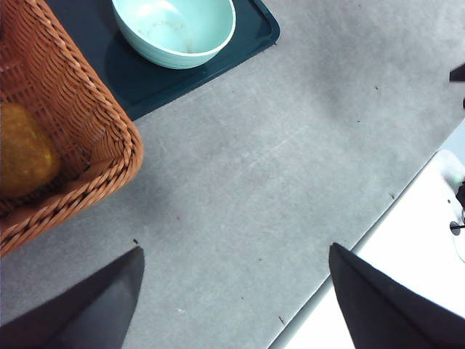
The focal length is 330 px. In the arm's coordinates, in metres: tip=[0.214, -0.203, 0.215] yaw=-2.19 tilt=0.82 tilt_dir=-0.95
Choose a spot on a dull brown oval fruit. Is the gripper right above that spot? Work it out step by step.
Dull brown oval fruit: pixel (22, 155)
Spot straight below the gripper: (167, 291)
Error right in the image ≈ -0.117 m
Error up in the image ≈ 0.083 m
Image right, in the arm's axes = (cos(yaw), sin(yaw)) = (cos(-2.19), sin(-2.19)) = (-0.580, -0.814)
Image up, in the arm's axes = (-sin(yaw), cos(yaw)) = (0.814, -0.580)
Move = error right × image right + error up × image up = -0.117 × (-0.580, -0.814) + 0.083 × (0.814, -0.580) = (0.135, 0.047) m
Target = tip + move = (0.214, -0.203) + (0.135, 0.047) = (0.349, -0.156) m
Length of the move = √(0.135² + 0.047²) = 0.143 m
Lined up (within 0.02 m)? 0.143 ≥ 0.02, so no
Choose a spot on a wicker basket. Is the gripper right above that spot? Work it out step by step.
Wicker basket: pixel (88, 131)
Spot straight below the gripper: (167, 291)
Error right in the image ≈ -0.081 m
Error up in the image ≈ 0.121 m
Image right, in the arm's axes = (cos(yaw), sin(yaw)) = (cos(-2.19), sin(-2.19)) = (-0.580, -0.814)
Image up, in the arm's axes = (-sin(yaw), cos(yaw)) = (0.814, -0.580)
Move = error right × image right + error up × image up = -0.081 × (-0.580, -0.814) + 0.121 × (0.814, -0.580) = (0.145, -0.004) m
Target = tip + move = (0.214, -0.203) + (0.145, -0.004) = (0.359, -0.207) m
Length of the move = √(0.145² + (-0.004)²) = 0.145 m
Lined up (within 0.02 m)? 0.145 ≥ 0.02, so no
